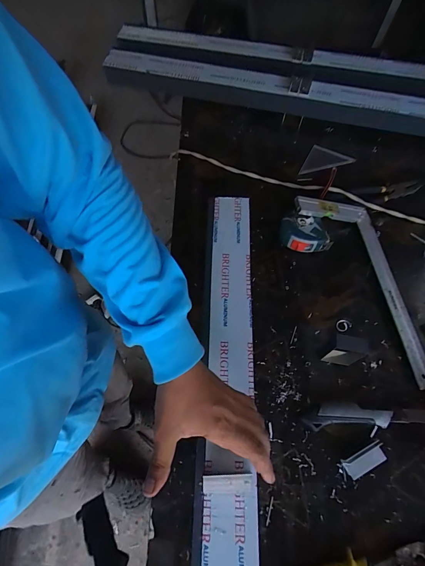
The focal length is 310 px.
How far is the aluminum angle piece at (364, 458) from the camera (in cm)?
43.8
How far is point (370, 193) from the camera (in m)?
0.621
